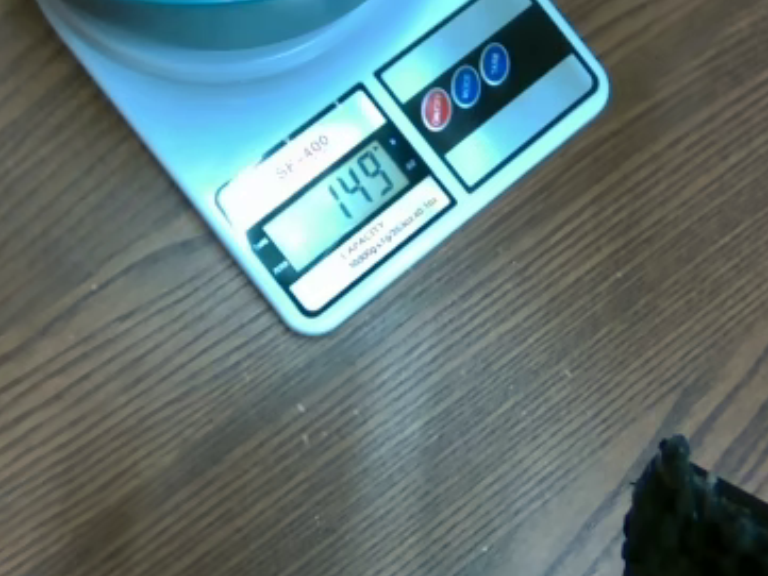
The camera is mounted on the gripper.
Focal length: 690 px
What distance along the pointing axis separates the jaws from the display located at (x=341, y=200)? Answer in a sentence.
The approach depth from the fingertips to the display located at (x=341, y=200) is about 0.155 meters.
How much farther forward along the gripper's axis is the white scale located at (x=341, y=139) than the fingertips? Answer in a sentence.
The gripper's remaining advance to be level with the white scale located at (x=341, y=139) is 0.167 meters.
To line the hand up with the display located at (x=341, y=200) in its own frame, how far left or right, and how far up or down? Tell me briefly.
You'd move 0.008 meters to the right and 0.021 meters down.
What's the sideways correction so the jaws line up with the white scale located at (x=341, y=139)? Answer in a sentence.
I need to move sideways to line up with the white scale located at (x=341, y=139), and the move is 0.009 meters to the right.
